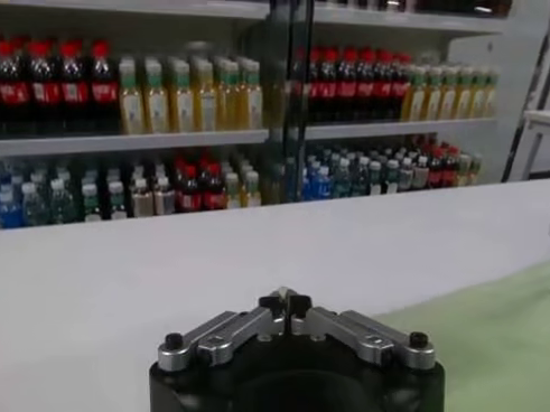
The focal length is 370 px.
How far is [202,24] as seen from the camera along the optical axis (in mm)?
1277

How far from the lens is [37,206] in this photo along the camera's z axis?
1012mm

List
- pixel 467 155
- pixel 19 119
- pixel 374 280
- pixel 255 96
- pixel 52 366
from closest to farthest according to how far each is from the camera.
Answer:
pixel 52 366
pixel 374 280
pixel 19 119
pixel 255 96
pixel 467 155

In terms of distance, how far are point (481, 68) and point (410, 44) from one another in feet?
1.110

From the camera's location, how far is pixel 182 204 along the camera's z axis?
46.69 inches

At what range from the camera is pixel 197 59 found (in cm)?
113.7

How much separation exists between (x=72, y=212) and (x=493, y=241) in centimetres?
105.9

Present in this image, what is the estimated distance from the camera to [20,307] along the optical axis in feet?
0.918

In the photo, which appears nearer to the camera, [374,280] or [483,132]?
[374,280]

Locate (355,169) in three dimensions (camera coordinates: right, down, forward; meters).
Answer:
(0.299, -0.135, 1.393)

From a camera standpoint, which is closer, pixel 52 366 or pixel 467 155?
pixel 52 366

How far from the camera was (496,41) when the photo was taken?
1499 millimetres

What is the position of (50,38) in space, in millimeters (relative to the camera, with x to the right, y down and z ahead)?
(-704, -525, 1133)

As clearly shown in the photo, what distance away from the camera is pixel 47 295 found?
29.5 cm

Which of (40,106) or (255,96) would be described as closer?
(40,106)

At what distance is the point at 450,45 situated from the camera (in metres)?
1.707

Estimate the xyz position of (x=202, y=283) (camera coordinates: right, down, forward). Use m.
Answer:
(-0.065, 0.069, 0.324)

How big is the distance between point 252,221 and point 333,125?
894 millimetres

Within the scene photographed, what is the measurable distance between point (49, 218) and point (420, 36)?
1.619 m

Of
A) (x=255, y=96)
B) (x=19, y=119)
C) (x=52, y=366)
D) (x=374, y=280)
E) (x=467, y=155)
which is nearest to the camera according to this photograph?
(x=52, y=366)

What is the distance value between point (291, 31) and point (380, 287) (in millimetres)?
872

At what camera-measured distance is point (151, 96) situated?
104.0 centimetres

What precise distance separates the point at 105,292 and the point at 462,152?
162.5cm
